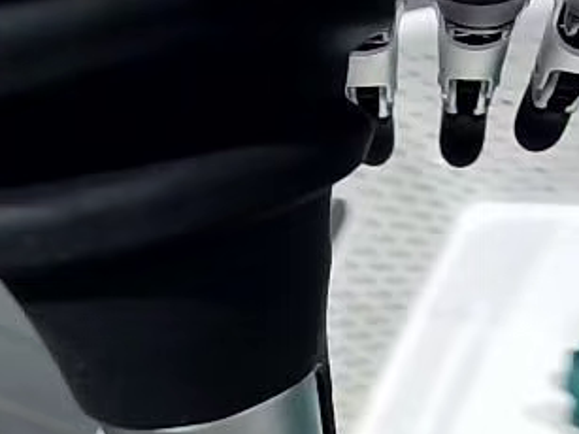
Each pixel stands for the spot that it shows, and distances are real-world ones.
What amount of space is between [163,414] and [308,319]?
18 mm

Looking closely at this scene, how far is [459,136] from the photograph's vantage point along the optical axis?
0.549 ft

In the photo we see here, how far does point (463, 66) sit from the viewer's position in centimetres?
14.9

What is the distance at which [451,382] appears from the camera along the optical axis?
0.321m

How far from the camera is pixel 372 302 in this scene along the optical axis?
1.078ft

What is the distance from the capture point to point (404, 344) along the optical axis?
1.102ft

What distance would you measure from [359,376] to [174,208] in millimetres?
289

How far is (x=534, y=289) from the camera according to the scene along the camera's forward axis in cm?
30.6

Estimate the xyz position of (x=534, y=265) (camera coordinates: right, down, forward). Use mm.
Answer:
(138, 26, 307)

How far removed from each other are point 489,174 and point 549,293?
7.4 cm

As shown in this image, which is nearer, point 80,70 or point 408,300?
point 80,70

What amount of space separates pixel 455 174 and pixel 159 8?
293 mm

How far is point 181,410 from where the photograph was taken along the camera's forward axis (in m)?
0.060

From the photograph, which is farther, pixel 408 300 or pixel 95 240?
pixel 408 300

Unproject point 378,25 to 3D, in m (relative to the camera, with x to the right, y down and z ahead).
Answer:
(0.010, -0.021, 0.064)

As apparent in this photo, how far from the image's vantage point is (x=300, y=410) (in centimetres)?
6.7

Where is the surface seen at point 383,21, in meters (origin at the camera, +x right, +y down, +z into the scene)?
(0.010, -0.021, 0.064)

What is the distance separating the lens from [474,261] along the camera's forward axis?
331 mm

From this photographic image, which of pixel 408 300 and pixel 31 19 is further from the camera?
pixel 408 300

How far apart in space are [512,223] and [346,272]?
3.94 inches

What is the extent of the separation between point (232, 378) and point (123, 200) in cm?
2.1
